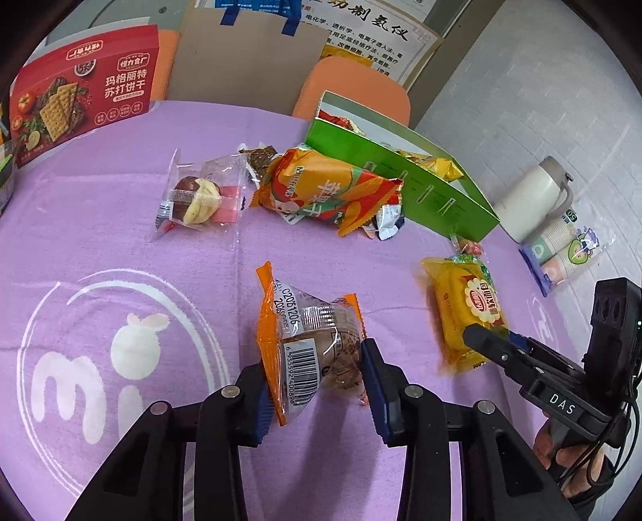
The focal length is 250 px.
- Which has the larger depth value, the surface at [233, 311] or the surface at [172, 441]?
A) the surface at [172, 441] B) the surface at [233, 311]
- B
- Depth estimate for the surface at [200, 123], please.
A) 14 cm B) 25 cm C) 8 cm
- B
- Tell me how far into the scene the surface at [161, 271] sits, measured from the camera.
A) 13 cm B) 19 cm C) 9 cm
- A
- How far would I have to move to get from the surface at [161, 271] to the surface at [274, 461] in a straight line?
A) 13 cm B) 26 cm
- A
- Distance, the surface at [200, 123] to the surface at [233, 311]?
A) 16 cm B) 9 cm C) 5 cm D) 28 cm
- D
